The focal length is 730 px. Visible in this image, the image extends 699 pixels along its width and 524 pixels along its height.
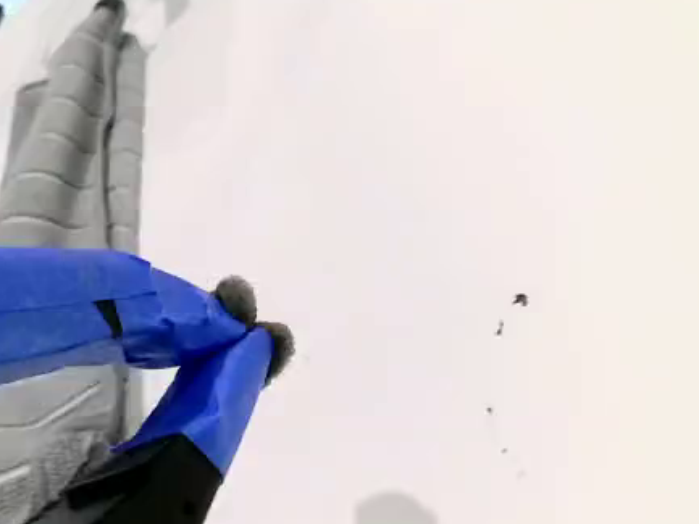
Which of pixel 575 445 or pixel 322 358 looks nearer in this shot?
pixel 575 445

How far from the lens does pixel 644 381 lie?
0.156 metres

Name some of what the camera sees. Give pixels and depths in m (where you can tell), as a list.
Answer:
- towel [60, 149]
- white table [569, 197]: 0.188 m

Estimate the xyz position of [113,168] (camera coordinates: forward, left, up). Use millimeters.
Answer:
(324, 106, 42)

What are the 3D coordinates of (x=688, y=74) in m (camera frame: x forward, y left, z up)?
(0.187, -0.085, 0.047)

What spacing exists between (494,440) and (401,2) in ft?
0.551

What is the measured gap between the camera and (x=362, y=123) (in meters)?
0.246

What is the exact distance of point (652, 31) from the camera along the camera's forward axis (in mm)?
200

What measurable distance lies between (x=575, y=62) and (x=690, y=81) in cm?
3.3

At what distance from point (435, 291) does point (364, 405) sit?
36mm

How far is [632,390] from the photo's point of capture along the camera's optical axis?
0.156m

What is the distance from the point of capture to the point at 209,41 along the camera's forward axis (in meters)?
0.334

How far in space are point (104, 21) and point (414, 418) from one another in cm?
31.0

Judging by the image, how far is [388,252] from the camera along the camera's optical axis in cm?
21.2

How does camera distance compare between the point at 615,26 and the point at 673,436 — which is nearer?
the point at 673,436

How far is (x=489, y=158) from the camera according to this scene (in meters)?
0.209

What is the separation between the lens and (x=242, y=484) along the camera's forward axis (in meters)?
0.200

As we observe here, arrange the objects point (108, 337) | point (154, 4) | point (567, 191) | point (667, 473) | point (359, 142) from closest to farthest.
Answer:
point (108, 337) → point (667, 473) → point (567, 191) → point (359, 142) → point (154, 4)
